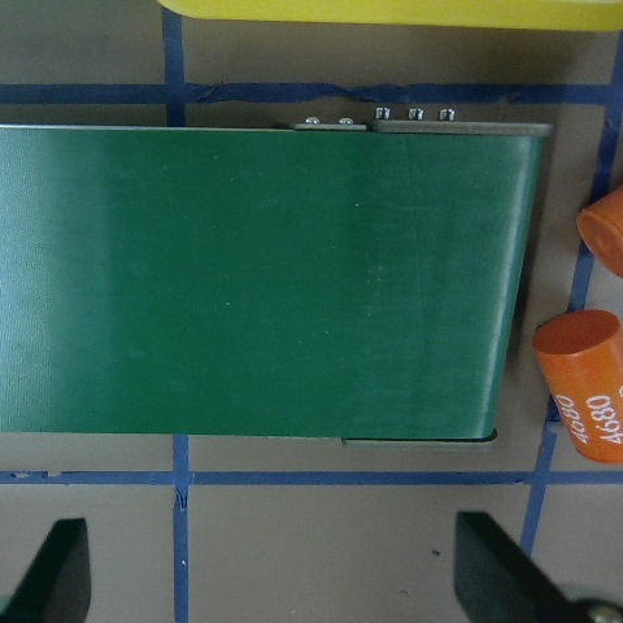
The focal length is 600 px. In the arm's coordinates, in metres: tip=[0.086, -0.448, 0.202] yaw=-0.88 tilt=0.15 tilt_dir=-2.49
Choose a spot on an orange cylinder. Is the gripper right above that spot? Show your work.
Orange cylinder: pixel (582, 351)
Where the gripper would land: (248, 355)
Gap right in the picture: about 0.182 m
Gap up in the picture: about -0.013 m
Picture right, in the arm's axes = (cos(yaw), sin(yaw)) = (cos(-0.88), sin(-0.88)) = (0.637, -0.771)
Picture up, in the arm's axes = (-sin(yaw), cos(yaw)) = (0.771, 0.637)
Move = gap right * picture right + gap up * picture up = 0.182 * (0.637, -0.771) + (-0.013) * (0.771, 0.637) = (0.106, -0.149) m
Target = tip + move = (0.086, -0.448) + (0.106, -0.149) = (0.192, -0.597) m
Length of the move = sqrt(0.106^2 + (-0.149)^2) = 0.183 m
Lined up (within 0.02 m)? 0.183 >= 0.02, so no
